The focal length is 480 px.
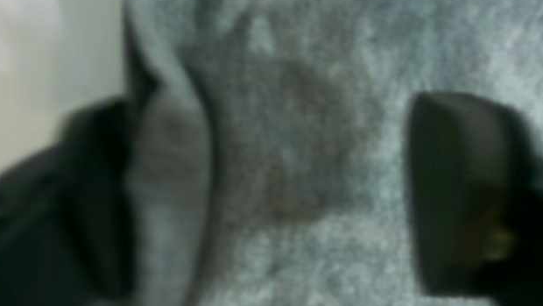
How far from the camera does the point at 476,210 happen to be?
0.258 feet

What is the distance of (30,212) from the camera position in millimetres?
75

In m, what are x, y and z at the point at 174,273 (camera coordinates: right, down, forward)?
(-0.022, 0.028, 0.112)

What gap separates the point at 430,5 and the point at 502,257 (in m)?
0.068

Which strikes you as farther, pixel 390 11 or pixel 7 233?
pixel 390 11

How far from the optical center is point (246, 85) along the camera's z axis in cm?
11.4

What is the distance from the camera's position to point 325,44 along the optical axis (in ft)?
0.377

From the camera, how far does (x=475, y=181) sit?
0.077 meters

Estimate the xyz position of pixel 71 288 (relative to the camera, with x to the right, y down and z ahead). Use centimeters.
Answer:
(-3.6, 2.4, 8.7)

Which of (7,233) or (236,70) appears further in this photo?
(236,70)

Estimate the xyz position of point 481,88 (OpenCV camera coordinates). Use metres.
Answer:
(0.057, -0.018, 0.127)

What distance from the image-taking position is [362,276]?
119mm

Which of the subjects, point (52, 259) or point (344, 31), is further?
point (344, 31)

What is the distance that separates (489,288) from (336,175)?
0.042 meters

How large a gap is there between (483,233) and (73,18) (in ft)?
0.349

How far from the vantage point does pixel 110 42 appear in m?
0.118

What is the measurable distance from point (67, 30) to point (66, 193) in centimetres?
5.6

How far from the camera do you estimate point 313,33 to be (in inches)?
4.53

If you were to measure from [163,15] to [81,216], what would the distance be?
5.1 cm

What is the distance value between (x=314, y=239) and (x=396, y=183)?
0.024m

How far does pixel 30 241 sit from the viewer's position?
2.94 inches
